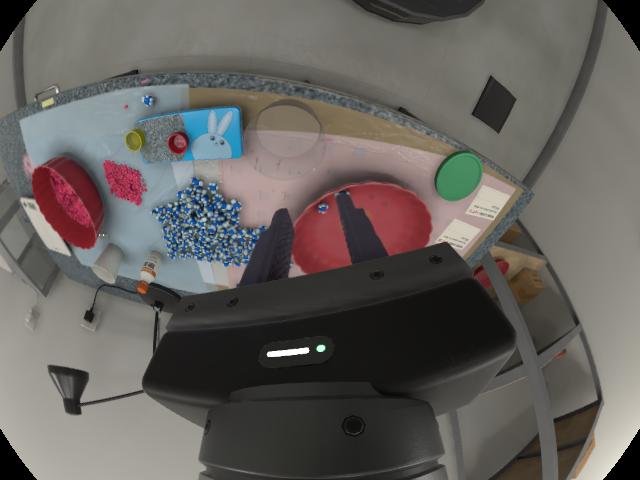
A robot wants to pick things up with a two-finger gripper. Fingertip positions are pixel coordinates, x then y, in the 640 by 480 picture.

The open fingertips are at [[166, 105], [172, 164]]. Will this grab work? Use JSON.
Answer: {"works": true}

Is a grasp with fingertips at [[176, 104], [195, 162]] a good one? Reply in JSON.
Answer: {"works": true}

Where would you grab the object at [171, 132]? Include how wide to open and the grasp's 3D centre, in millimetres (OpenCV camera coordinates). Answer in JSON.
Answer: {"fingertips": [[178, 102], [188, 163]], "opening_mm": 90, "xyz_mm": [-180, -139, 233]}

